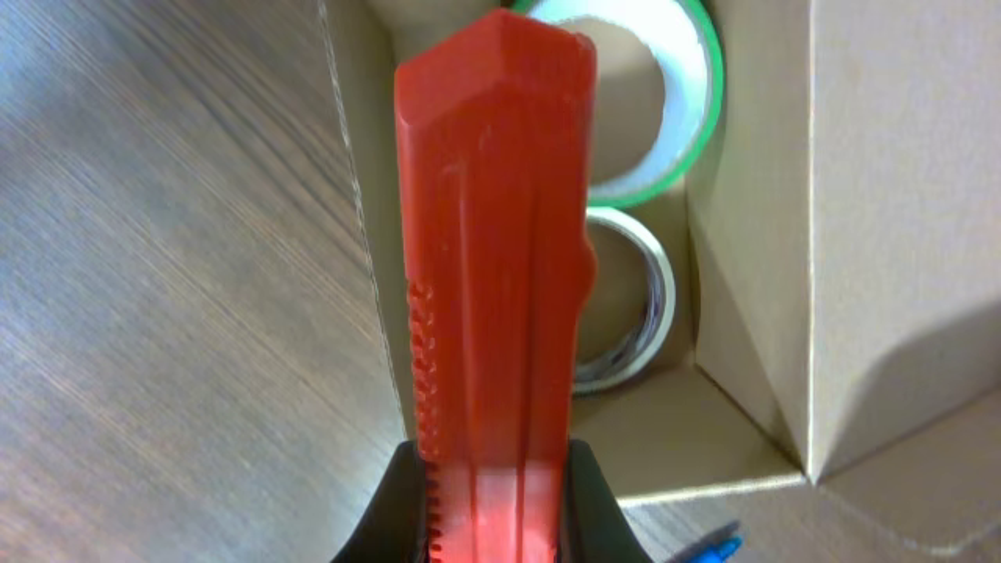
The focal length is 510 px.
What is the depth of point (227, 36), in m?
0.236
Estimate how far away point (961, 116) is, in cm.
17.0
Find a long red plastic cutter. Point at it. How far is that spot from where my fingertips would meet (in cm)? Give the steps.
Where the fingertips would meet: at (494, 466), depth ≈ 9.5 cm
Long red plastic cutter: at (495, 93), depth ≈ 6.1 cm
Ahead = object depth - fingertip depth = 6.1 - 9.5 = -3.4 cm
Right of the fingertips ≈ 0.0 cm
Down from the fingertips ≈ -5.7 cm
Total distance = sqrt(ahead^2 + right^2 + down^2) = sqrt((-3.4)^2 + 0.0^2 + (-5.7)^2) = 6.6 cm
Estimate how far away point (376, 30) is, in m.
0.214
